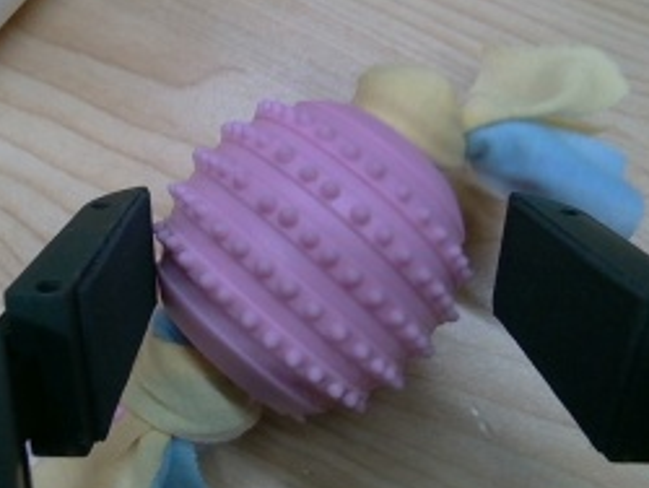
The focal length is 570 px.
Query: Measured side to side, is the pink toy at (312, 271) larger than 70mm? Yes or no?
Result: no
